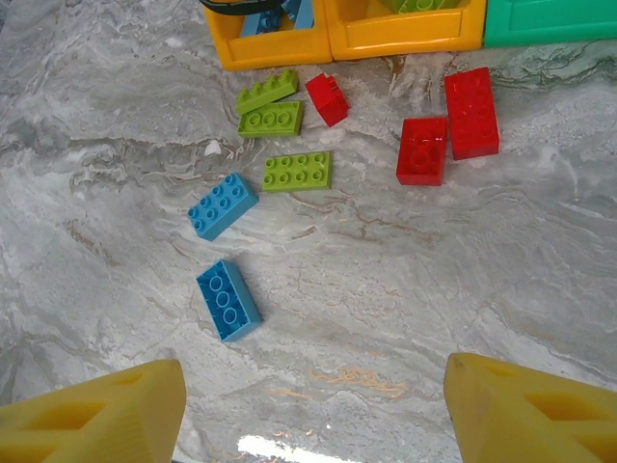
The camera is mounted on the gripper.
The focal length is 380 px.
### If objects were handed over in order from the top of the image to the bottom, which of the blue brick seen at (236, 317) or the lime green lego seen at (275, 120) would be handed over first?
the lime green lego

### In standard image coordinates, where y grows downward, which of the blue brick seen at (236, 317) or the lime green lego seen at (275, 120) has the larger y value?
the blue brick

